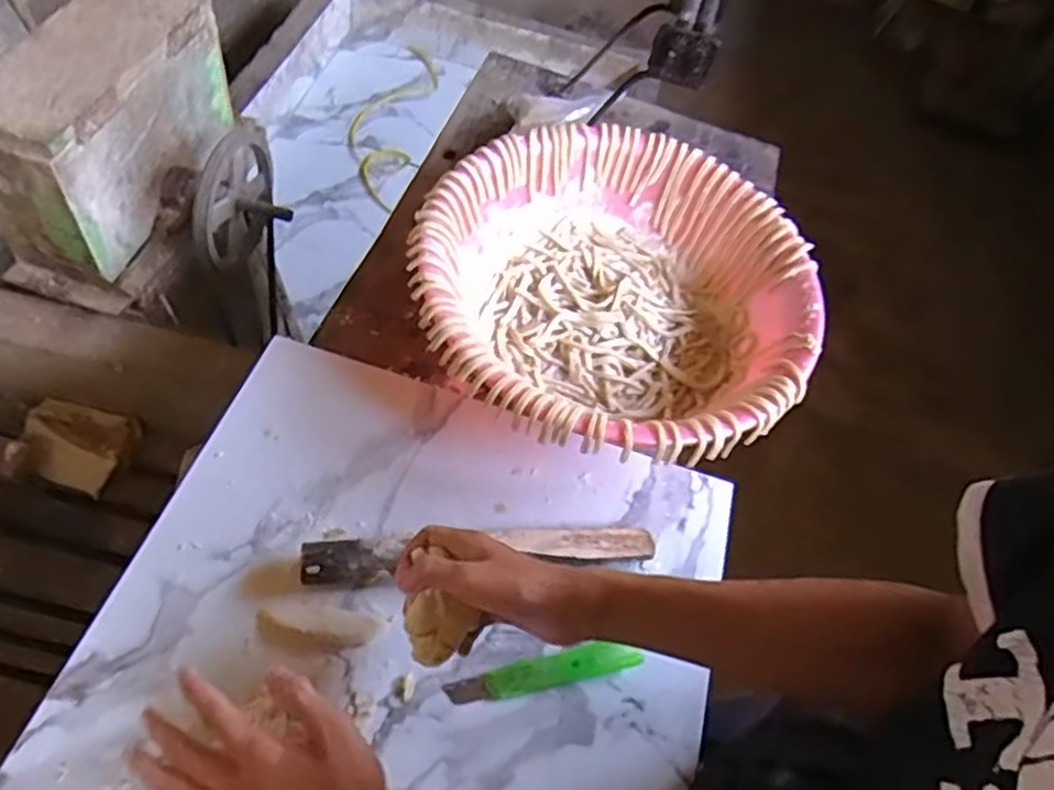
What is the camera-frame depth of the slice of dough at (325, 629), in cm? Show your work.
Edge pixels: (256, 627), (378, 631)
Real size parallel to the image plane ~ 9.9 cm
Size in the image = sqrt((378 - 256)**2 + (631 - 627)**2) = 122 px
Focal length ~ 730 px
Distance = focal length * real size / size in the image = 730 * 9.9 / 122 = 59.2 cm
